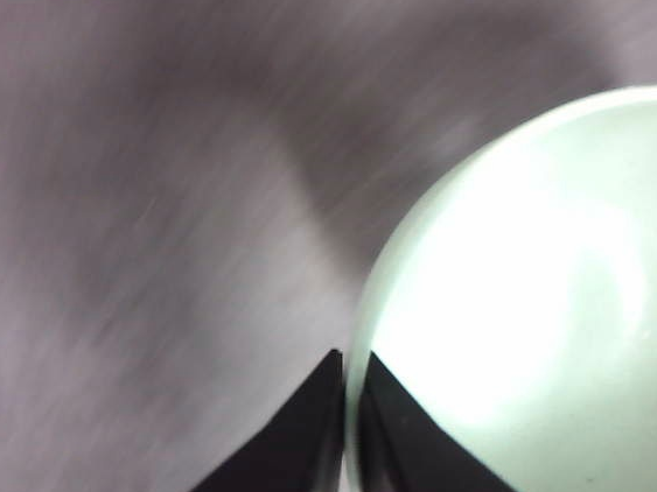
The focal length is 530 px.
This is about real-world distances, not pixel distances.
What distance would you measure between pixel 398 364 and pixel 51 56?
0.16m

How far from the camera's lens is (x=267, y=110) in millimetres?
203

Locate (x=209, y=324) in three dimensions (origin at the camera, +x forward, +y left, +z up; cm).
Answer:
(21.3, 4.7, -3.1)

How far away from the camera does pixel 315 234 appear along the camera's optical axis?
0.695ft

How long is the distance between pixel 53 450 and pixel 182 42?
0.16 m

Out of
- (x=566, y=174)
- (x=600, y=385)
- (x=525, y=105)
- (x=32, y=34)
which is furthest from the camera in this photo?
(x=525, y=105)

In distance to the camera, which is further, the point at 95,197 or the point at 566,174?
the point at 95,197

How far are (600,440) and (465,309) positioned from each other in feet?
0.18

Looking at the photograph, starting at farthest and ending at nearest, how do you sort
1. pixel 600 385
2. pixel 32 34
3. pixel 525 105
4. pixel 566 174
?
pixel 525 105 → pixel 32 34 → pixel 600 385 → pixel 566 174

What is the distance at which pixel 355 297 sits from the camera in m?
0.22

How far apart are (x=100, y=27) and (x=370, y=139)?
106mm

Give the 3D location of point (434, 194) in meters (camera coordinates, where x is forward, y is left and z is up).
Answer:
(0.107, -0.022, 0.011)

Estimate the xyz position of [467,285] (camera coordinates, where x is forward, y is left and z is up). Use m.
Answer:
(0.156, -0.041, -0.012)

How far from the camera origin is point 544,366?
16.3 cm

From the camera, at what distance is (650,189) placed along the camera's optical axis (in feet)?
0.45

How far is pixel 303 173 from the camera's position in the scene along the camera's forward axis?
0.21 m

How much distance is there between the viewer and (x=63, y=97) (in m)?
0.20

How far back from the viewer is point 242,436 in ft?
0.72

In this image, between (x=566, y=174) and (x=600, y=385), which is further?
(x=600, y=385)

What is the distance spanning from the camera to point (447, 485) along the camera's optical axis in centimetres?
7.1

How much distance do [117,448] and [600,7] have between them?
261mm

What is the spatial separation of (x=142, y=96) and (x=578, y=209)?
0.15 m
